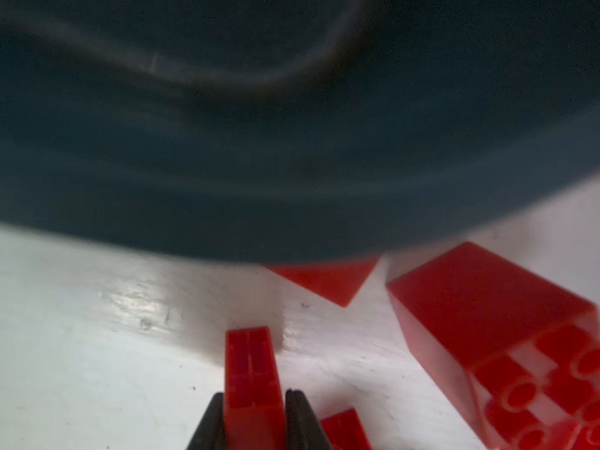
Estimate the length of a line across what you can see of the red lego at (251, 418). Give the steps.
Real span ≈ 1.5 cm
Opposite edges: (224, 421), (284, 415)
Apparent span = sqrt((284 - 224)^2 + (421 - 415)^2) = 60 px
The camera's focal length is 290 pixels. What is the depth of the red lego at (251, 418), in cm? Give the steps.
Depth = focal length * real span / apparent span = 290 * 1.5 / 60 = 7.2 cm
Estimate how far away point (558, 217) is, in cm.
10.0
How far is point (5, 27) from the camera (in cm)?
6.5
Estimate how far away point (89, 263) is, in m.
0.089
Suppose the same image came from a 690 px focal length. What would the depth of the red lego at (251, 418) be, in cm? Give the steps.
Depth = focal length * real span / apparent span = 690 * 1.5 / 60 = 17.2 cm
